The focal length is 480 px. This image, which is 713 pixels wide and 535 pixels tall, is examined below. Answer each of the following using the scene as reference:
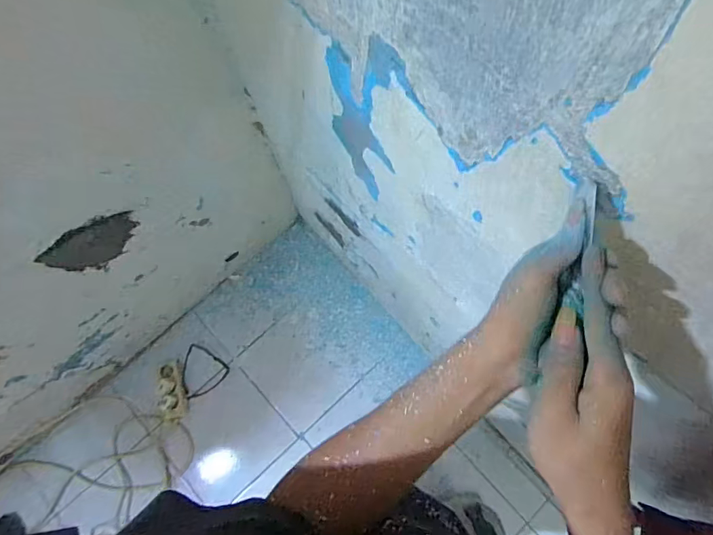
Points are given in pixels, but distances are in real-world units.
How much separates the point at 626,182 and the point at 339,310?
1231mm

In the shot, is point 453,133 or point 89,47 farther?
point 89,47

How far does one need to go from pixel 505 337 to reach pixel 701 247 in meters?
0.14

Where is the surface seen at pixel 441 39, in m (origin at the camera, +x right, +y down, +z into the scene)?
(0.064, -0.169, 0.350)

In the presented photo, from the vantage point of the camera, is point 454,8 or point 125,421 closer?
point 454,8

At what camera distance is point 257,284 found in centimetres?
153.7

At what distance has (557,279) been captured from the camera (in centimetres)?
31.5

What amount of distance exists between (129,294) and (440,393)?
41.80 inches

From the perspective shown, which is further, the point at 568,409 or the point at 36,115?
the point at 36,115

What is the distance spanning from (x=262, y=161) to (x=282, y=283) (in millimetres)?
471

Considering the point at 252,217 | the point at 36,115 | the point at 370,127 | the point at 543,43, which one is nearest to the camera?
the point at 543,43

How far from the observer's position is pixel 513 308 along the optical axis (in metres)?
0.32

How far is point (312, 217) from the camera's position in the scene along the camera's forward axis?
1306 mm

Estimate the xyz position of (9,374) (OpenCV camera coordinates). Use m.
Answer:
(-0.749, 0.233, 1.124)

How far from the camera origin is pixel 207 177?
1.09 metres

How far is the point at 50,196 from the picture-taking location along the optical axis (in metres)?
0.83

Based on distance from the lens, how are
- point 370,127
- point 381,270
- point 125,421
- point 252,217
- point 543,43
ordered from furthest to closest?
1. point 125,421
2. point 252,217
3. point 381,270
4. point 370,127
5. point 543,43

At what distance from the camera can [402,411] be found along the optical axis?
367 millimetres

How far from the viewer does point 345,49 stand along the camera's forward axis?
49.5 centimetres

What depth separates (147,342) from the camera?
1447 mm

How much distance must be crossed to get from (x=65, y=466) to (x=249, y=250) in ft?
2.60

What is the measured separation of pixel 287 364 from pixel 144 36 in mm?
932

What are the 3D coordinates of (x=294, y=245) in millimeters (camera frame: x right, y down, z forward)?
(-193, -70, 1547)
